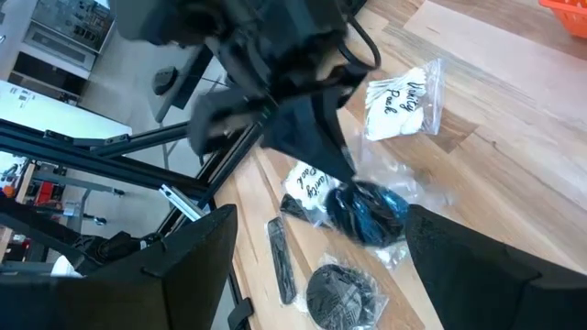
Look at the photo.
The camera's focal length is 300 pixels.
The image puts the spot at x=18, y=21 at a depth of 4.139 m.
Depth-wise, of the spot at x=545, y=59 and the spot at x=388, y=49, the nearer is the spot at x=545, y=59.
The nearer to the camera, of the spot at x=527, y=227 and the spot at x=401, y=297, is the spot at x=527, y=227.
From the viewpoint of this photo, the spot at x=208, y=151 is 0.229 m away.
Measured point to point, the spot at x=388, y=49 and the spot at x=18, y=21 are 5.749 m apart.
The distance from the spot at x=401, y=297 to the spot at x=545, y=59 is 0.269 m.
In this image, the depth of the spot at x=489, y=151 is roughly 0.288 m.
